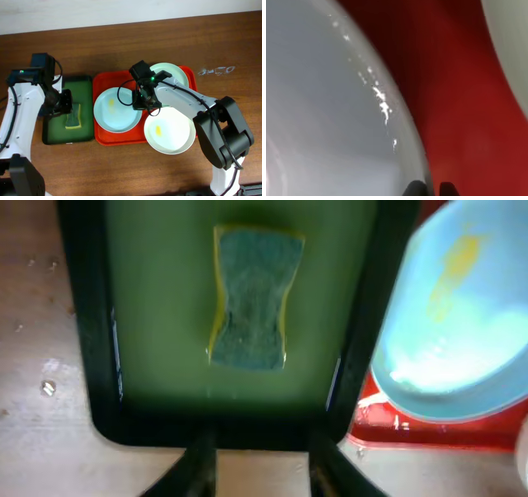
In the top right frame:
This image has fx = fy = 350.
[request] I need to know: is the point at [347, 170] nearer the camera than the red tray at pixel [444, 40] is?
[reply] Nope.
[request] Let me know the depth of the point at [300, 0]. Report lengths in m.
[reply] 0.101 m.
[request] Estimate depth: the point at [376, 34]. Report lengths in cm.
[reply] 10.0 cm.
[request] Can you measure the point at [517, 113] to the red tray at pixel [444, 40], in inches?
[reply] 1.2 in.
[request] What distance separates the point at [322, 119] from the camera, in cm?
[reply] 11.4 cm.
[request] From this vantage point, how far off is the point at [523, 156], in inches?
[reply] 4.1 in.
